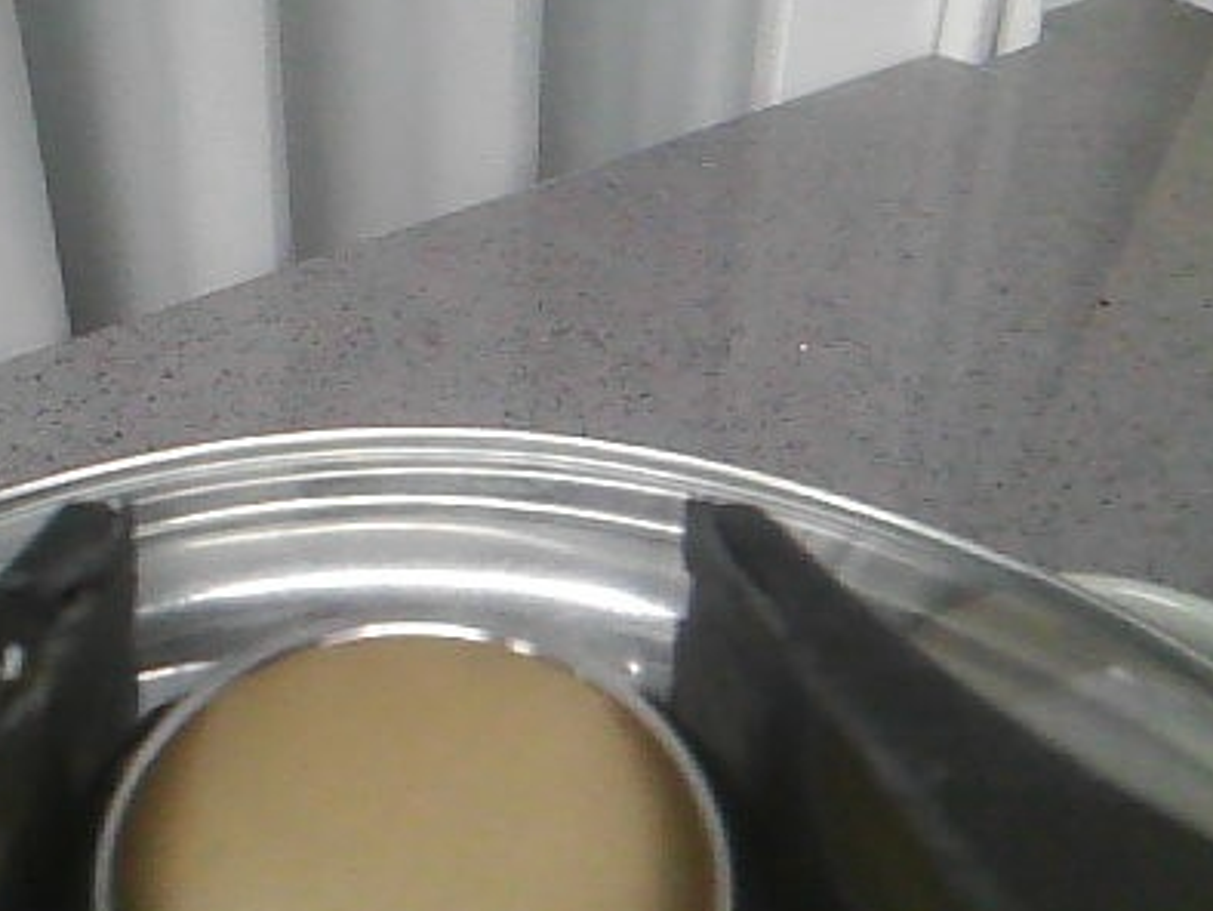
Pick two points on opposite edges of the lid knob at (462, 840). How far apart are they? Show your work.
Actual size ≈ 3.7 cm
Edge pixels: (96, 840), (728, 840)
Size in the image = 728 − 96 = 632 px
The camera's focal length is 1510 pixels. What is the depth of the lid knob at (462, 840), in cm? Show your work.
Distance = focal length × actual size / size in the image = 1510 × 3.7 / 632 = 8.8 cm
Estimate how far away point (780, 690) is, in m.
0.09
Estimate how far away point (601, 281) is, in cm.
56.1
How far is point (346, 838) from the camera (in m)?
0.09
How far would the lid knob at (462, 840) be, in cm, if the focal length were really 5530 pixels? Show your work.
Distance = focal length × actual size / size in the image = 5530 × 3.7 / 632 = 32.4 cm
